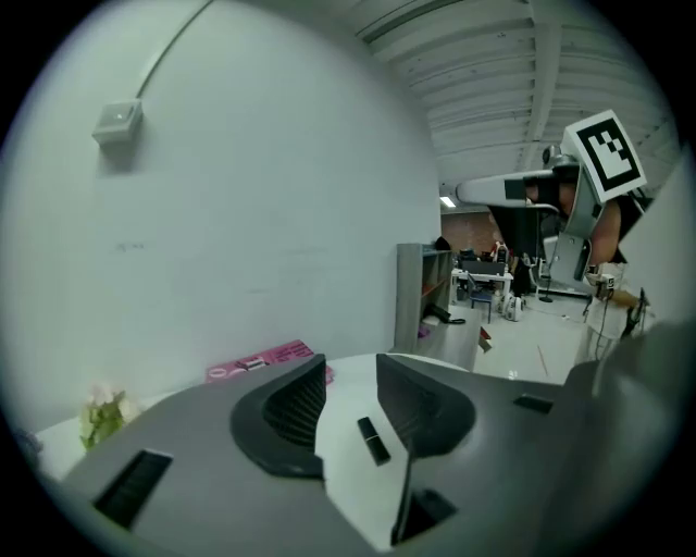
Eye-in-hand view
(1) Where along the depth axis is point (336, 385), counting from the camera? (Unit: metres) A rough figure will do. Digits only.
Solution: 0.29
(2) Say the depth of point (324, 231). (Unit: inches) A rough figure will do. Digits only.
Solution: 19
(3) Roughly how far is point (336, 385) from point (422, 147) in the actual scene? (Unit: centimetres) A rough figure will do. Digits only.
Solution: 161
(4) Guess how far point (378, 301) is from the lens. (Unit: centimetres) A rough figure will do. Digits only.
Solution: 72
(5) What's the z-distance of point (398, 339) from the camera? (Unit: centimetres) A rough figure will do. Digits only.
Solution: 87
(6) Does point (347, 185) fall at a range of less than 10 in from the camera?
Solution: Nope.
